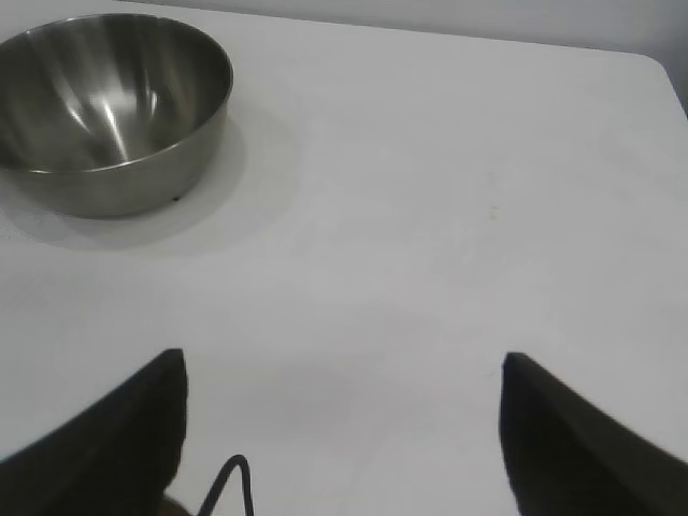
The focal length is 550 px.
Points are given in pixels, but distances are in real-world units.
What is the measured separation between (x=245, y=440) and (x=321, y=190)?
0.678 ft

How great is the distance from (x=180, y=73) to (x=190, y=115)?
0.117 ft

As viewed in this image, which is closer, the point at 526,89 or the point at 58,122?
the point at 58,122

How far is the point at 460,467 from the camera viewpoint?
306 millimetres

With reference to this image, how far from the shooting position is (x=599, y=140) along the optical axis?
1.652ft

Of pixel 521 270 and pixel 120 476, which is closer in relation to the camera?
pixel 120 476

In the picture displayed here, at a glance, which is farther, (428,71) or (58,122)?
(428,71)

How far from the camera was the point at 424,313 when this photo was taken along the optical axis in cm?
37.1

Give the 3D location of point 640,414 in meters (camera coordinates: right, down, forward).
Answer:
(0.174, 0.100, 0.332)

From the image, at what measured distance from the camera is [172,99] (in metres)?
0.473

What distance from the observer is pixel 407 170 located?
464 millimetres

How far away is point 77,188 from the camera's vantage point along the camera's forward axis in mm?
352

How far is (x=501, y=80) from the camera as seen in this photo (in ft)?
1.839

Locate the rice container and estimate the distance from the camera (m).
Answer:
(106, 106), 0.471 m

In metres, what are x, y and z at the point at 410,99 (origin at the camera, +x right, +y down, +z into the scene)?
(0.060, -0.141, 0.532)

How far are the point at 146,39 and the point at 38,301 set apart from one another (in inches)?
9.15

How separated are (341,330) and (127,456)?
0.888 ft

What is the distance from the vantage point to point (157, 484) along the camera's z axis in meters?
0.104
